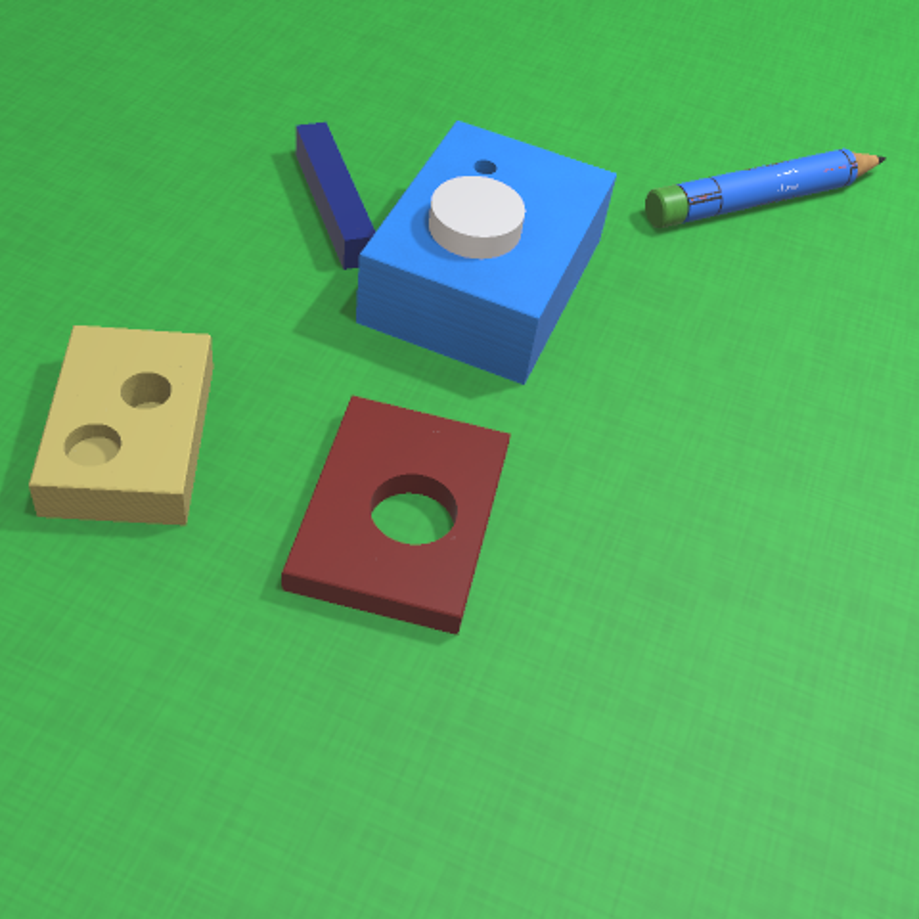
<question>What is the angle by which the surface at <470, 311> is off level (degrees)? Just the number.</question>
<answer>90</answer>
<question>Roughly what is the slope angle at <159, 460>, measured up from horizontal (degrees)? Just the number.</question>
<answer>0</answer>
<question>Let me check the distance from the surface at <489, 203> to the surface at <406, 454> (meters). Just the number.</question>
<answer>0.090</answer>
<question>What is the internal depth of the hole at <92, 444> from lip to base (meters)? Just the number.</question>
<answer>0.006</answer>
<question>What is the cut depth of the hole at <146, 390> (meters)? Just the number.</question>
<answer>0.014</answer>
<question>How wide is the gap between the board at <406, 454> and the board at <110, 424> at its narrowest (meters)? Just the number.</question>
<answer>0.033</answer>
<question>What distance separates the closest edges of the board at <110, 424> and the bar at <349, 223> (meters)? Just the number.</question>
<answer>0.063</answer>
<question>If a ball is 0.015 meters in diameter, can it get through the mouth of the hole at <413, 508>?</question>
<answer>Yes</answer>
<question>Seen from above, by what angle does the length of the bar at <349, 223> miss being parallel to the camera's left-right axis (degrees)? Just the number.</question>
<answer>71</answer>
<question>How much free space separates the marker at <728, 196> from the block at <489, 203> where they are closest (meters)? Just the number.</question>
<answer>0.023</answer>
